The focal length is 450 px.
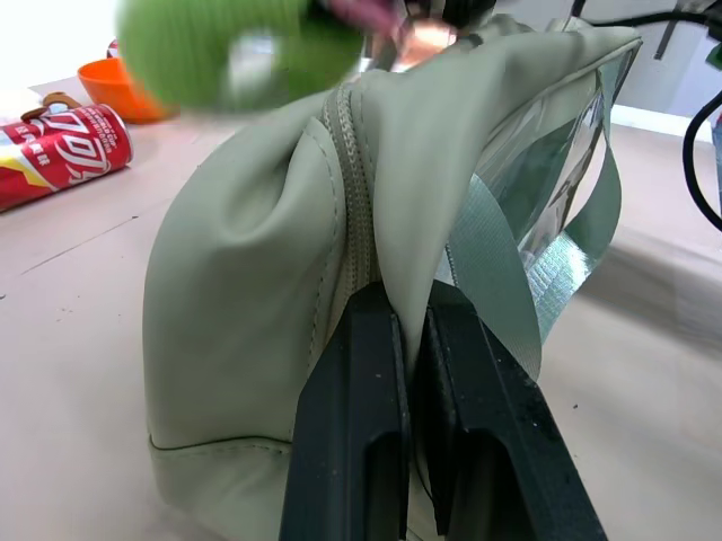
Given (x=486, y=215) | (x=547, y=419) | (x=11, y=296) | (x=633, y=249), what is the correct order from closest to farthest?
(x=547, y=419)
(x=486, y=215)
(x=11, y=296)
(x=633, y=249)

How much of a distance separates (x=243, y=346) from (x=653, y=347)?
245 millimetres

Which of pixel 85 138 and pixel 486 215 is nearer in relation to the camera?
pixel 486 215

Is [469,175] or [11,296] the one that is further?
[11,296]

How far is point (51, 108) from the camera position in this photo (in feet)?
1.14

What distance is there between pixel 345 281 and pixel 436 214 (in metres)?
0.03

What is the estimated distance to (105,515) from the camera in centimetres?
15.9

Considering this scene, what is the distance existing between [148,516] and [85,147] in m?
0.30

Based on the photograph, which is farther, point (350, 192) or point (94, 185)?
point (94, 185)

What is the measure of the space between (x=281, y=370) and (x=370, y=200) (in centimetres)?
4.3

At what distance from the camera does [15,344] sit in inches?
8.77

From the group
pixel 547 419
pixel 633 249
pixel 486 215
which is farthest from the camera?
pixel 633 249

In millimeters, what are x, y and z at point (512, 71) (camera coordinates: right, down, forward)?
(36, -48, 105)

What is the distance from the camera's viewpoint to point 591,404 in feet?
0.70

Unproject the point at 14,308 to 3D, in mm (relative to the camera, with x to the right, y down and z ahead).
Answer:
(-196, 21, 243)

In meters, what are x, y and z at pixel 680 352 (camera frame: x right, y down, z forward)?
(0.178, 0.046, 0.246)

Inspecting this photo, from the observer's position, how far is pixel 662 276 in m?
0.30

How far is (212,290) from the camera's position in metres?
0.09

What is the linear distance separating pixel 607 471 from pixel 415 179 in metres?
0.17

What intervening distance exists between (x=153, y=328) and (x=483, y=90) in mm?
84

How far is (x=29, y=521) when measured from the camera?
0.16 meters

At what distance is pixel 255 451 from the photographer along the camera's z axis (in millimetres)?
110

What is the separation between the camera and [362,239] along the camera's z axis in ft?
0.30
